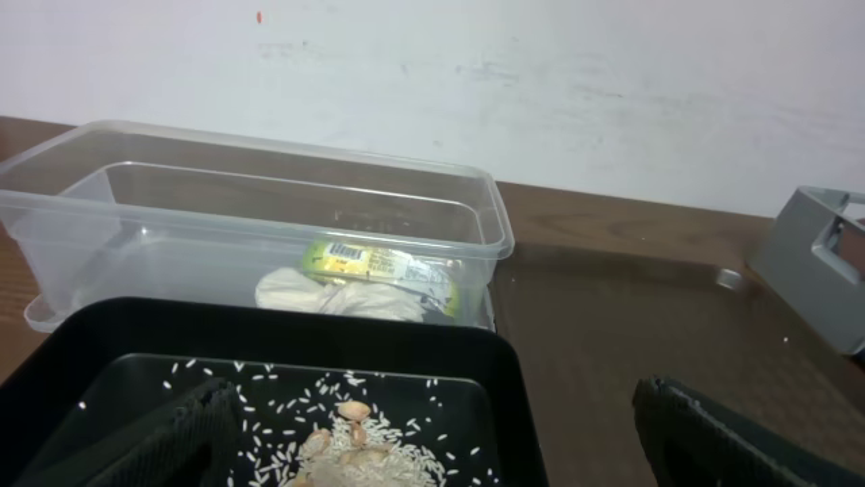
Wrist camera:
required lateral move for the crumpled white tissue located at 339,296: Left
the crumpled white tissue located at 339,296 along-axis offset from the jaw tips: 18.2 centimetres
